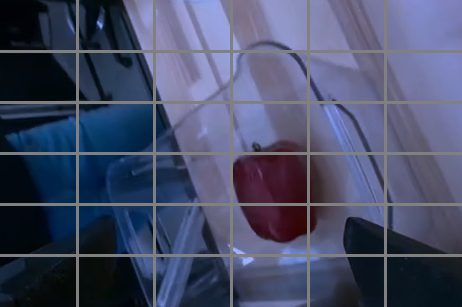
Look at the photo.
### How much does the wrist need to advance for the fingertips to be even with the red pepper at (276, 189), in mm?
Close to 139 mm.

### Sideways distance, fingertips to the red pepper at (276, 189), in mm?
Approximately 46 mm to the right.

